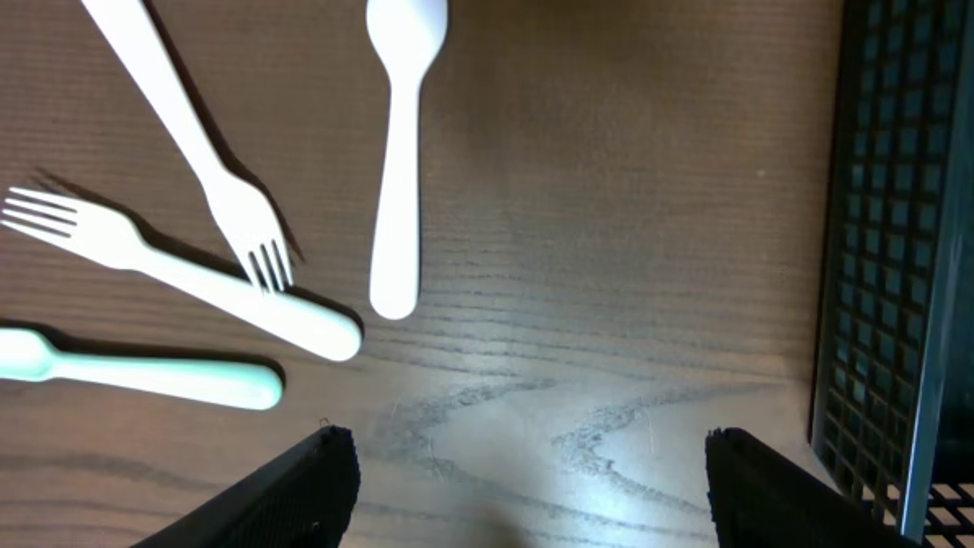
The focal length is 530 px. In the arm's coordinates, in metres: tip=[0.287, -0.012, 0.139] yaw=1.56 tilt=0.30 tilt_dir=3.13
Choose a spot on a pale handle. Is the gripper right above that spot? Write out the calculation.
Pale handle: pixel (397, 232)
Spot straight below the gripper: (523, 289)
Gap right in the picture ≈ -0.057 m
Gap up in the picture ≈ 0.026 m
Picture right, in the arm's axes = (cos(yaw), sin(yaw)) = (cos(1.56), sin(1.56)) = (0.011, 1.000)
Picture up, in the arm's axes = (-sin(yaw), cos(yaw)) = (-1.000, 0.011)
Move = gap right · picture right + gap up · picture up = -0.057 · (0.011, 1.000) + 0.026 · (-1.000, 0.011) = (-0.027, -0.057) m
Goal = tip + move = (0.287, -0.012) + (-0.027, -0.057) = (0.260, -0.069) m
Distance to move = √((-0.027)² + (-0.057)²) = 0.063 m
Lined up (within 0.02 m)? 0.063 ≥ 0.02, so no
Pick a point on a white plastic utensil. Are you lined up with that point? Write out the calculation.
White plastic utensil: pixel (408, 5)
Spot straight below the gripper: (523, 289)
Gap right in the picture ≈ -0.048 m
Gap up in the picture ≈ 0.120 m
Picture right, in the arm's axes = (cos(yaw), sin(yaw)) = (cos(1.56), sin(1.56)) = (0.011, 1.000)
Picture up, in the arm's axes = (-sin(yaw), cos(yaw)) = (-1.000, 0.011)
Move = gap right · picture right + gap up · picture up = -0.048 · (0.011, 1.000) + 0.120 · (-1.000, 0.011) = (-0.121, -0.047) m
Goal = tip + move = (0.287, -0.012) + (-0.121, -0.047) = (0.166, -0.059) m
Distance to move = √((-0.121)² + (-0.047)²) = 0.130 m
Lined up (within 0.02 m)? 0.130 ≥ 0.02, so no
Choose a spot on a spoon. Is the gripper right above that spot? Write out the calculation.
Spoon: pixel (219, 382)
Spot straight below the gripper: (523, 289)
Gap right in the picture ≈ -0.144 m
Gap up in the picture ≈ -0.047 m
Picture right, in the arm's axes = (cos(yaw), sin(yaw)) = (cos(1.56), sin(1.56)) = (0.011, 1.000)
Picture up, in the arm's axes = (-sin(yaw), cos(yaw)) = (-1.000, 0.011)
Move = gap right · picture right + gap up · picture up = -0.144 · (0.011, 1.000) + (-0.047) · (-1.000, 0.011) = (0.045, -0.145) m
Goal = tip + move = (0.287, -0.012) + (0.045, -0.145) = (0.332, -0.157) m
Distance to move = √(0.045² + (-0.145)²) = 0.152 m
Lined up (within 0.02 m)? 0.152 ≥ 0.02, so no
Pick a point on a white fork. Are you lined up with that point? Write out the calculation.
White fork: pixel (240, 209)
Spot straight below the gripper: (523, 289)
Gap right in the picture ≈ -0.125 m
Gap up in the picture ≈ 0.036 m
Picture right, in the arm's axes = (cos(yaw), sin(yaw)) = (cos(1.56), sin(1.56)) = (0.011, 1.000)
Picture up, in the arm's axes = (-sin(yaw), cos(yaw)) = (-1.000, 0.011)
Move = gap right · picture right + gap up · picture up = -0.125 · (0.011, 1.000) + 0.036 · (-1.000, 0.011) = (-0.037, -0.125) m
Goal = tip + move = (0.287, -0.012) + (-0.037, -0.125) = (0.250, -0.137) m
Distance to move = √((-0.037)² + (-0.125)²) = 0.130 m
Lined up (within 0.02 m)? 0.130 ≥ 0.02, so no
